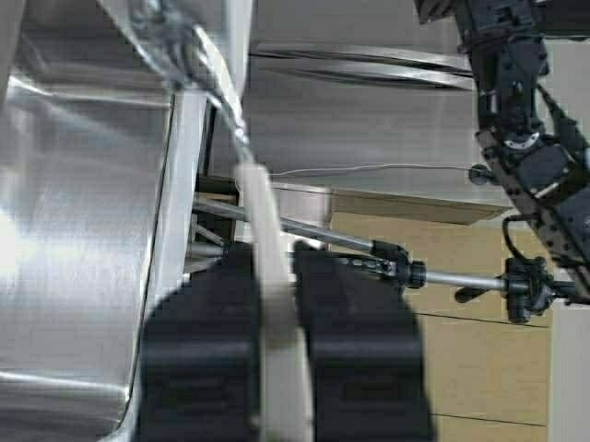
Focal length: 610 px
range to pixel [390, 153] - 183 cm.
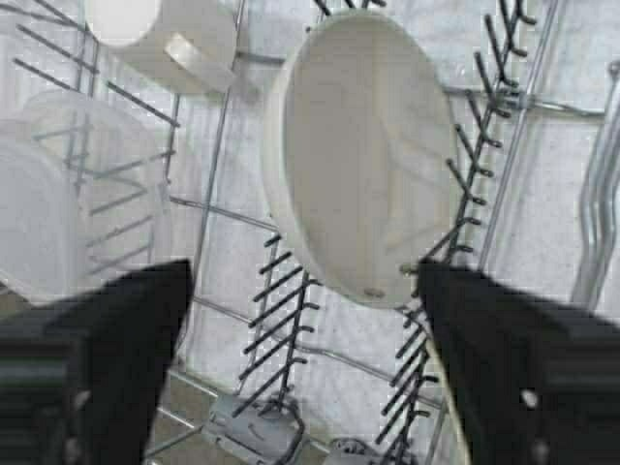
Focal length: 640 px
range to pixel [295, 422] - 47 cm.
